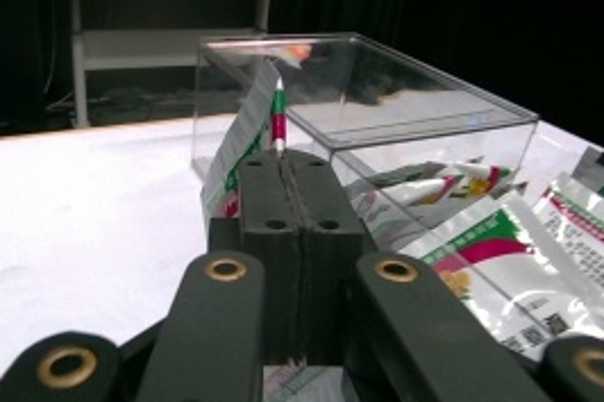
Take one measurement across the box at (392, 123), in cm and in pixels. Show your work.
Real size ≈ 23.0 cm
Edge pixels: (196, 92), (528, 146)
Size in pixels = sqrt((528 - 196)^2 + (146 - 92)^2) = 336 px
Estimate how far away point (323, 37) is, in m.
0.42
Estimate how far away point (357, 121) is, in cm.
44.6
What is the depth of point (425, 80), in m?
0.37
